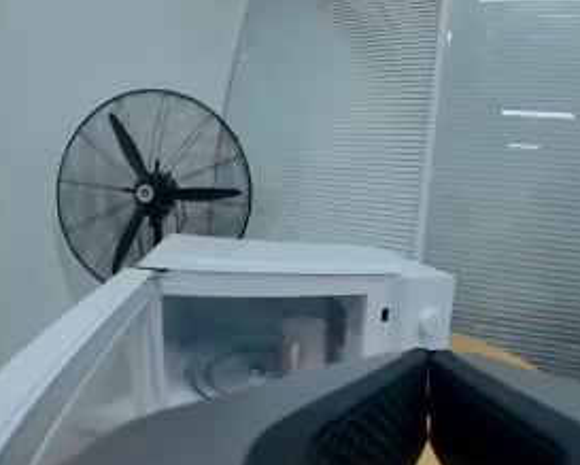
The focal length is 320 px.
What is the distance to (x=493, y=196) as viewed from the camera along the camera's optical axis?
835mm

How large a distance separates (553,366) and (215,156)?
1.409 meters

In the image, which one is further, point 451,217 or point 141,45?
point 141,45

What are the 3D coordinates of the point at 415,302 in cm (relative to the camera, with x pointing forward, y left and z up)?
(45.3, -18.0, -11.0)

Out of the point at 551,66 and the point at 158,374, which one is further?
the point at 551,66

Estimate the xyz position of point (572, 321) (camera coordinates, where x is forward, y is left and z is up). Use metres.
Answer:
(0.687, -0.797, -0.301)

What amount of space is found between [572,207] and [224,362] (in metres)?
0.971

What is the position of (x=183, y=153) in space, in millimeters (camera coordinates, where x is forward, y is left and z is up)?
(1292, 420, 293)

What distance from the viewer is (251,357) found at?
0.621 metres

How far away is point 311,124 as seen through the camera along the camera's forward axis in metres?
1.286

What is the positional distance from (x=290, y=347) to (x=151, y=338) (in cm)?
20.6

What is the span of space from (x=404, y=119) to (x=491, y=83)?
1.079ft

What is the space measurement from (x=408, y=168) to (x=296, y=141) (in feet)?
1.695

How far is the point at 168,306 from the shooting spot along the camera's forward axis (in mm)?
639

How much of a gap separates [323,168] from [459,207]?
552 mm

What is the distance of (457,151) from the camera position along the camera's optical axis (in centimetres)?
90.4

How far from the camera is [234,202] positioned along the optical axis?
133.9cm

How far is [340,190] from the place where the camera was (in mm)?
1198

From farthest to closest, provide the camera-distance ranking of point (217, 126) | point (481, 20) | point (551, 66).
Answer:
point (217, 126)
point (481, 20)
point (551, 66)

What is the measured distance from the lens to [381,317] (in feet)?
1.582

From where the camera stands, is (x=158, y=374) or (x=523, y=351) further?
(x=523, y=351)

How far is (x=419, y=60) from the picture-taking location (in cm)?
98.0

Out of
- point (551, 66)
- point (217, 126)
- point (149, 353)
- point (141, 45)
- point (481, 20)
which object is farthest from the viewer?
point (141, 45)
